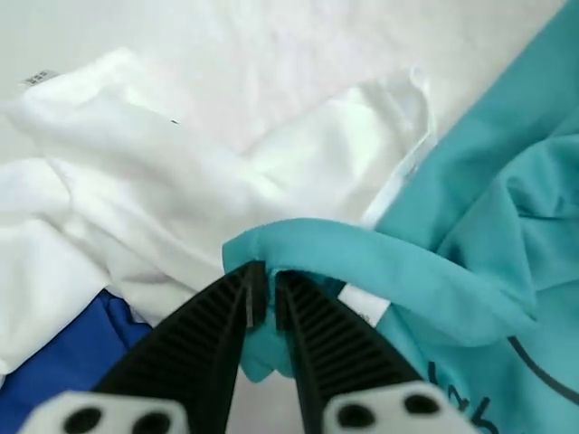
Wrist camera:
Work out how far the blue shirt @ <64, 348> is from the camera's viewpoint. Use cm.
Around 19.3 cm.
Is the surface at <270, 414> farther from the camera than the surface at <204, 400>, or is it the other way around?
The surface at <270, 414>.
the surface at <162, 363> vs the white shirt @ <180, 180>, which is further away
The white shirt @ <180, 180>.
